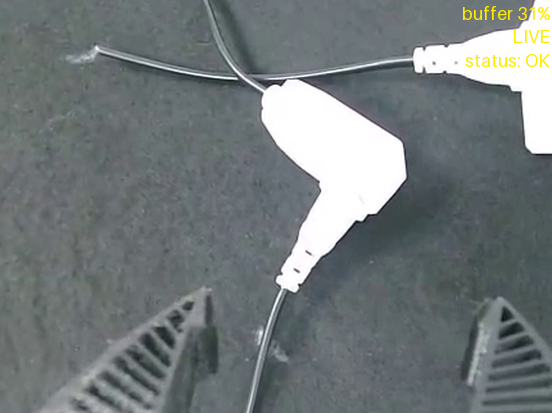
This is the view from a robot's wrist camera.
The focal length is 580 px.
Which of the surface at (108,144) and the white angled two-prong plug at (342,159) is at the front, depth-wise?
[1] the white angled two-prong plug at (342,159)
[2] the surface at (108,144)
[1] the white angled two-prong plug at (342,159)

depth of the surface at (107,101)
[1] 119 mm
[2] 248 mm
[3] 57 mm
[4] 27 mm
[2] 248 mm

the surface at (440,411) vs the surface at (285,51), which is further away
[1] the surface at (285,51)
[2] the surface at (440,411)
[1] the surface at (285,51)

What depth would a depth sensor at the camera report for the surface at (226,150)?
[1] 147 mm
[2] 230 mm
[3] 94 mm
[2] 230 mm

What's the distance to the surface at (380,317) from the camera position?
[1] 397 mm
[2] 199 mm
[2] 199 mm

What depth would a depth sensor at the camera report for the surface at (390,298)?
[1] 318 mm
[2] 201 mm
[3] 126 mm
[2] 201 mm

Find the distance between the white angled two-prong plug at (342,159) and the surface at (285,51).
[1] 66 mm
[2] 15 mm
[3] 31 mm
[1] 66 mm

